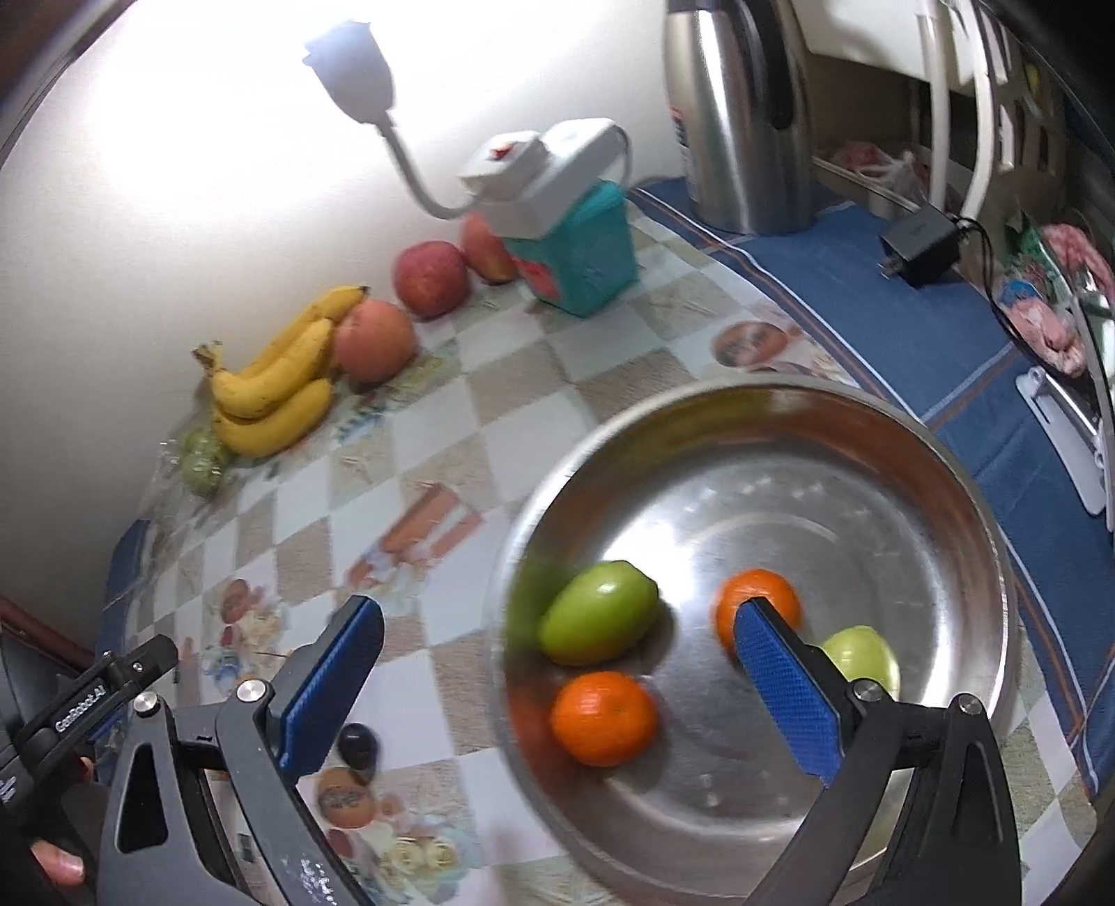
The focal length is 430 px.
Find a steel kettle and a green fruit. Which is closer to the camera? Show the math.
Steel kettle: pixel (757, 190), depth ~ 26.9 cm
Green fruit: pixel (610, 605), depth ~ 15.9 cm
Depths: 15.9 < 26.9
Closer to the camera: green fruit
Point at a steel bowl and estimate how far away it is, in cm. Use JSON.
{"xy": [807, 479], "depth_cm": 18.6}
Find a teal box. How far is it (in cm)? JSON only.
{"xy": [582, 262], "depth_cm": 26.4}
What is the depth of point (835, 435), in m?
0.18
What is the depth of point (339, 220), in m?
0.34
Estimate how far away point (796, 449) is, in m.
0.19
